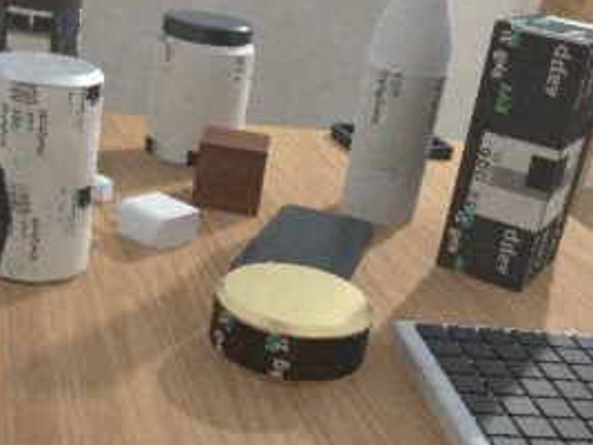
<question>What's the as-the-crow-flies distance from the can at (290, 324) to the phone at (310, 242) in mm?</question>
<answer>Approx. 191 mm.</answer>
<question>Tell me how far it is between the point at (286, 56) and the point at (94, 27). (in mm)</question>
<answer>Approx. 230 mm.</answer>
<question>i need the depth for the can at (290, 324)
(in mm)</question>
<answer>Approx. 476 mm.</answer>
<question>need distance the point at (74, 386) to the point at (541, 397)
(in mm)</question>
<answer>Approx. 232 mm.</answer>
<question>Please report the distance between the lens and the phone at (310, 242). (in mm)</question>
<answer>Approx. 663 mm.</answer>
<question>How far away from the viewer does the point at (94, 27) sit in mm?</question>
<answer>Approx. 1083 mm.</answer>
